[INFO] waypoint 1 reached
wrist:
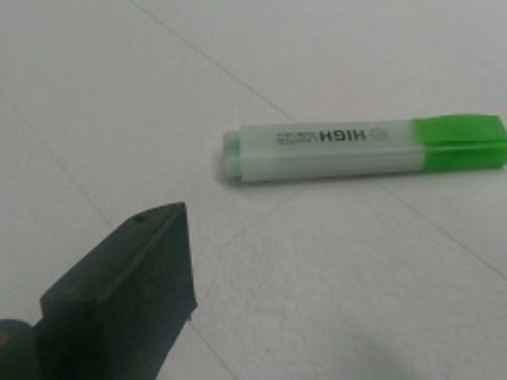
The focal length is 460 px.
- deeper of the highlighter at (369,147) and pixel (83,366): The highlighter at (369,147).
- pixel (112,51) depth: 0.265 metres.
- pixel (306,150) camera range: 0.185 metres.
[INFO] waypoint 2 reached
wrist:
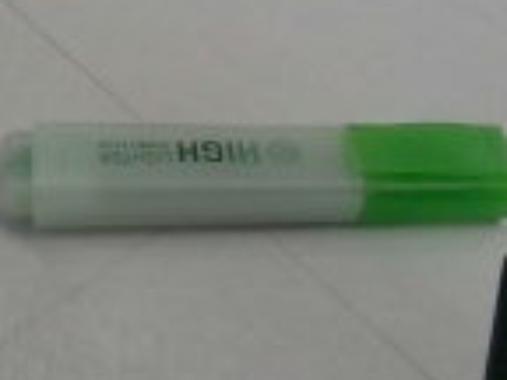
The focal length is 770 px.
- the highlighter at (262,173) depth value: 0.176 metres.
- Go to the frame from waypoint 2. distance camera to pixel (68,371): 0.153 metres.
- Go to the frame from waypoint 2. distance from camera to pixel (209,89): 0.210 metres.
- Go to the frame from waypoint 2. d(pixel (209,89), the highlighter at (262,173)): 0.043 metres.
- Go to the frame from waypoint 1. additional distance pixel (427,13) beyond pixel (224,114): 0.048 metres.
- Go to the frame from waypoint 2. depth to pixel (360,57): 0.227 metres.
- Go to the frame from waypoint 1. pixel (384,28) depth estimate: 0.264 metres.
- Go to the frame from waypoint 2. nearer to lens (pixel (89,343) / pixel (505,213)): Pixel (89,343).
